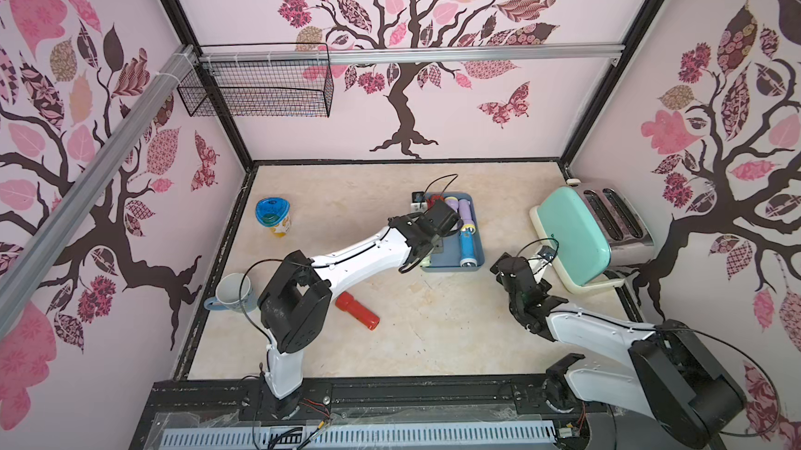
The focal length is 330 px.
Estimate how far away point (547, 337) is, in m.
0.644
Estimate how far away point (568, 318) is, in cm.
59.2
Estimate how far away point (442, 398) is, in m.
0.768
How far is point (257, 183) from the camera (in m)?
1.193
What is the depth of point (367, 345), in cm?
83.4
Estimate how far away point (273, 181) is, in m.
1.190
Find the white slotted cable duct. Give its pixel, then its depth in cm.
(536, 429), 72.0 cm
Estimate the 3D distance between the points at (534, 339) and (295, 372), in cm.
57.8
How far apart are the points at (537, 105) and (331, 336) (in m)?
0.966
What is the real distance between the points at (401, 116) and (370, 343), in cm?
71.6
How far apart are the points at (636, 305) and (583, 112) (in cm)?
62.2
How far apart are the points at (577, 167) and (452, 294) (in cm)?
71.9
